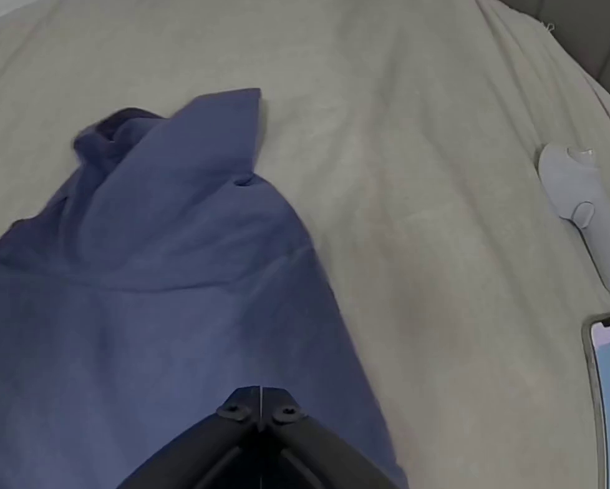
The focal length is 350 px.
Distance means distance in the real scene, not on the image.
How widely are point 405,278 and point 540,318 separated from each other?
10.3 centimetres

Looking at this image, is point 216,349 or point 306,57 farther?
point 306,57

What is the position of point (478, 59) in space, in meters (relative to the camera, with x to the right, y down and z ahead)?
(0.204, -0.206, 0.341)

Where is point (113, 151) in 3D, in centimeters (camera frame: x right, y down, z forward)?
(-15.1, -7.5, 24.9)

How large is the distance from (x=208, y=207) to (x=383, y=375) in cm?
14.9

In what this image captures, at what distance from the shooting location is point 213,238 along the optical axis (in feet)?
0.708

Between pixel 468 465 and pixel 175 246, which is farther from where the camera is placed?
pixel 175 246

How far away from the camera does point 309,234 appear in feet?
0.744

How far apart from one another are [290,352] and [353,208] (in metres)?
0.106

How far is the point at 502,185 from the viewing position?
0.835 feet

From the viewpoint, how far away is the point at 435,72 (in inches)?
12.74

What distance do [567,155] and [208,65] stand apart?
34.9cm

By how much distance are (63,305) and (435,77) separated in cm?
38.0

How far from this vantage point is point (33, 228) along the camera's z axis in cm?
21.6

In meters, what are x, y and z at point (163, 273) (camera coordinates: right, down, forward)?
(-0.088, 0.019, 0.210)

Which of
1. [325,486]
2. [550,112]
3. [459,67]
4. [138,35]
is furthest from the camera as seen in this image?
[138,35]

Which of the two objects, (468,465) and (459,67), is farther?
(459,67)

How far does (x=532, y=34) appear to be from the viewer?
357 mm

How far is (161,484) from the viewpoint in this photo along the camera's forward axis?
0.057 m

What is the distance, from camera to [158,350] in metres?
0.190

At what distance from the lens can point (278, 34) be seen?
0.362 meters

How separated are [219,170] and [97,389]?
16.6cm

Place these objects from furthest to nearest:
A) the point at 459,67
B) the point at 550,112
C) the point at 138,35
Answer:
1. the point at 138,35
2. the point at 459,67
3. the point at 550,112
